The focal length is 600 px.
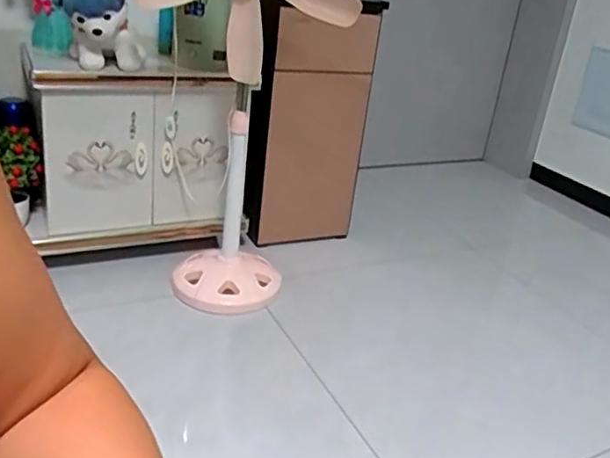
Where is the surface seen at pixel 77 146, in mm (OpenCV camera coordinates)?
(-547, -200, 1471)

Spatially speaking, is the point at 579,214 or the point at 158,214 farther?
the point at 579,214

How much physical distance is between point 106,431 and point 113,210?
1.259m

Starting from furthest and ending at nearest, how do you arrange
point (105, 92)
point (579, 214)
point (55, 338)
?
point (579, 214), point (105, 92), point (55, 338)

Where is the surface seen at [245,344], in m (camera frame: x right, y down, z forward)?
(-0.147, 0.284, 1.525)

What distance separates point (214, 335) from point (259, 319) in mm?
141

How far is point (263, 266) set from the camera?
1.601 meters

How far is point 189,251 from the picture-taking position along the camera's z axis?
5.287 ft

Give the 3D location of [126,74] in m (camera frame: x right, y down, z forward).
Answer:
(-0.423, -0.367, 1.429)

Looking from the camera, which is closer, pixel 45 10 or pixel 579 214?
pixel 45 10

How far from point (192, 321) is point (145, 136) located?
484mm

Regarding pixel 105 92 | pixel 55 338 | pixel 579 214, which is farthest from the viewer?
pixel 579 214

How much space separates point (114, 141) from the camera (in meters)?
1.477

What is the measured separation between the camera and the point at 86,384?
14.99 inches

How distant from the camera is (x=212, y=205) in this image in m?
1.610

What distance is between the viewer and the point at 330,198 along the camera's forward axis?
1.926 meters

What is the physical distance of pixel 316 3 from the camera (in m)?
1.171

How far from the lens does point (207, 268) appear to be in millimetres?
1521

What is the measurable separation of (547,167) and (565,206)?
262mm

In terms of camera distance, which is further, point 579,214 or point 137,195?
point 579,214

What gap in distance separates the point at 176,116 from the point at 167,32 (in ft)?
0.766

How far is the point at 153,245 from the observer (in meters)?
1.632

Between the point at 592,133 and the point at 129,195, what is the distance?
179.9 cm
